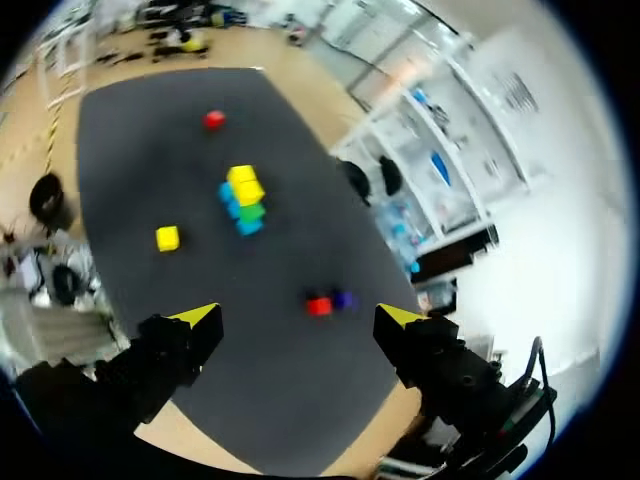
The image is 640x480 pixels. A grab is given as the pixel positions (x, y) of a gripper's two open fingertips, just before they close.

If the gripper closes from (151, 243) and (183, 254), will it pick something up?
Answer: Yes

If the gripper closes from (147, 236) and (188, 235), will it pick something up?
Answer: Yes

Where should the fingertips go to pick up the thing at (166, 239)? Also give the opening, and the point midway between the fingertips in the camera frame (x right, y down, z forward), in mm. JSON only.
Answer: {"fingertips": [[153, 244], [183, 240]], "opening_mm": 55, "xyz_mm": [-231, 16, 302]}

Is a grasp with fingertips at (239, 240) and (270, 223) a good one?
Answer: No

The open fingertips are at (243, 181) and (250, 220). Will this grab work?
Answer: No

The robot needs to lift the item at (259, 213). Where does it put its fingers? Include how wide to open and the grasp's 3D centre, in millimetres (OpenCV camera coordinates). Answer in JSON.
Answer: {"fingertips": [[226, 206], [260, 187]], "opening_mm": 81, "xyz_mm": [-107, -63, 356]}

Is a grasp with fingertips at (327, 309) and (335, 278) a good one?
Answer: No

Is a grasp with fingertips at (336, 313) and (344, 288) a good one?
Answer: Yes

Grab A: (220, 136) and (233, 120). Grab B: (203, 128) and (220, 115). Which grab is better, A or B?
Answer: B

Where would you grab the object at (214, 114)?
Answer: [[203, 119], [224, 124]]

